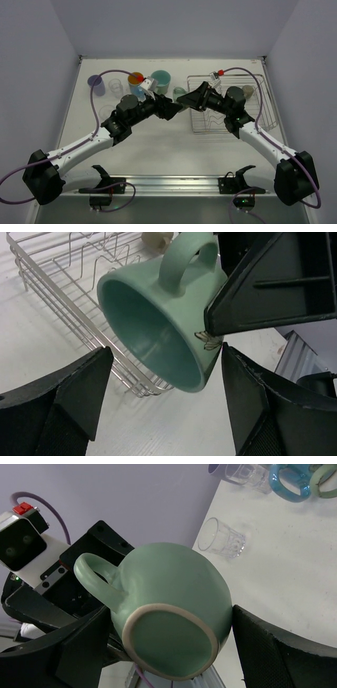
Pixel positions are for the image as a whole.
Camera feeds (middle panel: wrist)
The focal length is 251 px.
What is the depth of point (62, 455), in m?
0.095
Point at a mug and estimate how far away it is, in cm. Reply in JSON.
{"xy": [160, 322], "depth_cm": 18.2}
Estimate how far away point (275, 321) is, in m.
0.139
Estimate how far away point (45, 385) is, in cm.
9.1
